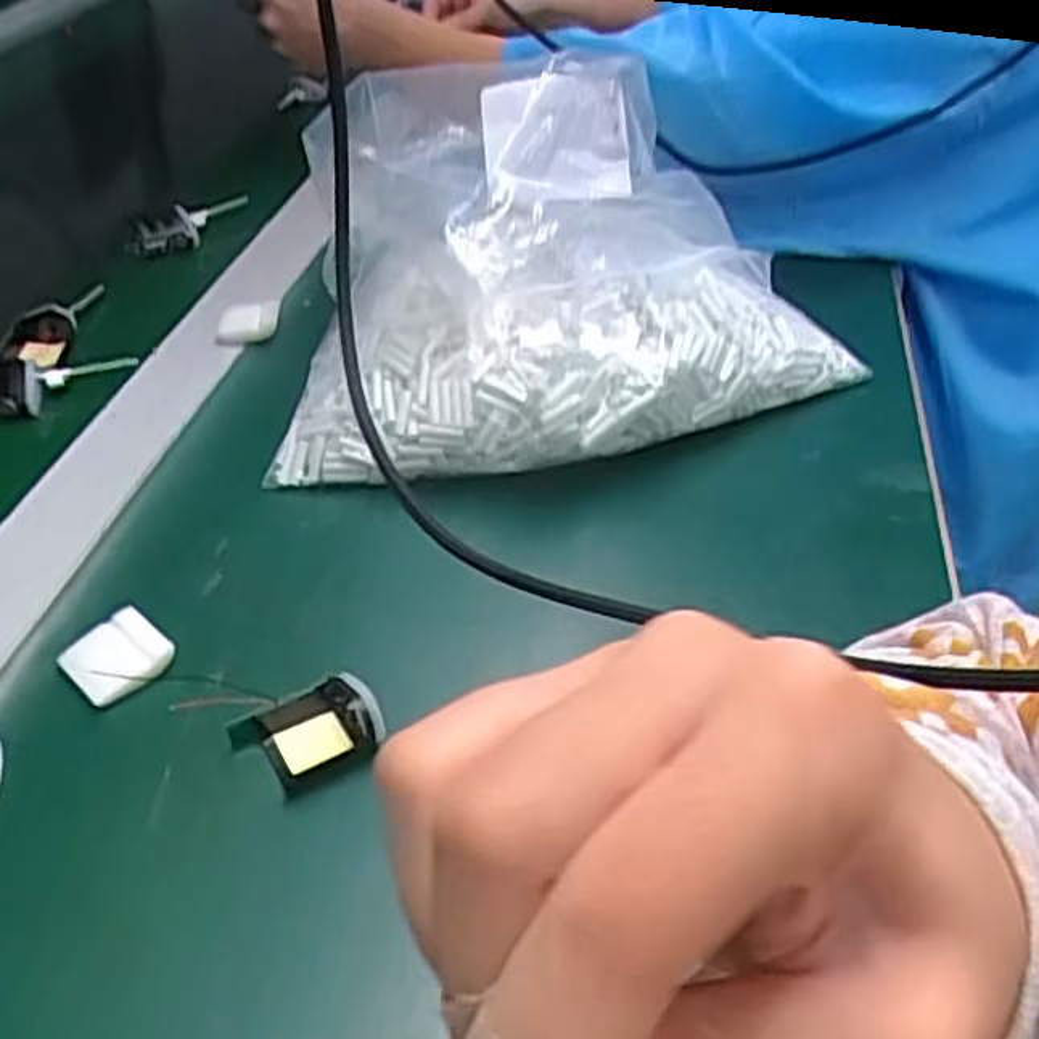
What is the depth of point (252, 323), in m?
0.608
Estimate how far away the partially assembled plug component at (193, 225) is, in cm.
72.0
